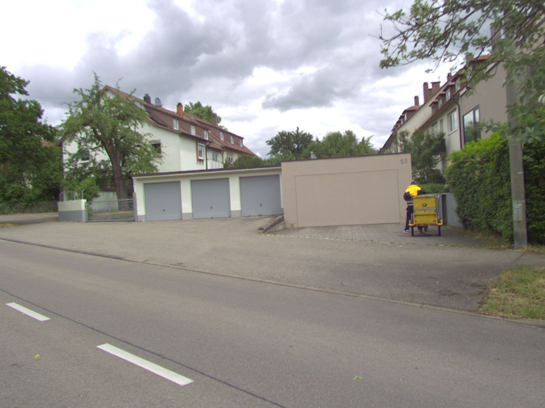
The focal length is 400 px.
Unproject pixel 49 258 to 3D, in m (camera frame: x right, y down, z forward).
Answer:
(-6.51, 1.53, 12.06)

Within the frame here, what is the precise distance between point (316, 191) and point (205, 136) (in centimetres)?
2950

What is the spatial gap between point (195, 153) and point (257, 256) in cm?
2912

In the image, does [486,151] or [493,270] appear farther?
[486,151]

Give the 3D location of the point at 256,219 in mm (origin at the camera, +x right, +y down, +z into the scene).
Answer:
(-786, 750, 20020)

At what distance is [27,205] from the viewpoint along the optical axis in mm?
43013

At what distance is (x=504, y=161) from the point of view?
9044 mm

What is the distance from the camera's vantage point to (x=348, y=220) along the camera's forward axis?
18.6 meters

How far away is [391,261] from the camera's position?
8.41 m

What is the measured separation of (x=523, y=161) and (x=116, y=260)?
10.1m

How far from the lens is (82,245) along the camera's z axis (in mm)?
14560

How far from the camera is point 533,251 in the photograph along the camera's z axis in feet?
27.1

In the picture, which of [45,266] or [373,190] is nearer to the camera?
[45,266]

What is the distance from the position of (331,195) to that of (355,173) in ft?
4.94

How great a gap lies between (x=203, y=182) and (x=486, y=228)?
14.8m

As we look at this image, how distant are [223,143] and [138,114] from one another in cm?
1943

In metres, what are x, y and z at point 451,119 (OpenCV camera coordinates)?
(12.48, -5.72, 27.34)

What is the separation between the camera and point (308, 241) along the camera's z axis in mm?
11911

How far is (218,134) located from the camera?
49.6m

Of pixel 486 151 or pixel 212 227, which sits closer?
pixel 486 151

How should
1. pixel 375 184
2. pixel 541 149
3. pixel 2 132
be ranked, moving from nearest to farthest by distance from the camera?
pixel 541 149 < pixel 375 184 < pixel 2 132

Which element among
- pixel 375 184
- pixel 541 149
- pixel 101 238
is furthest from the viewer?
pixel 375 184

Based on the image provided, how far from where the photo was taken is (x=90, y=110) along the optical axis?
29583 mm
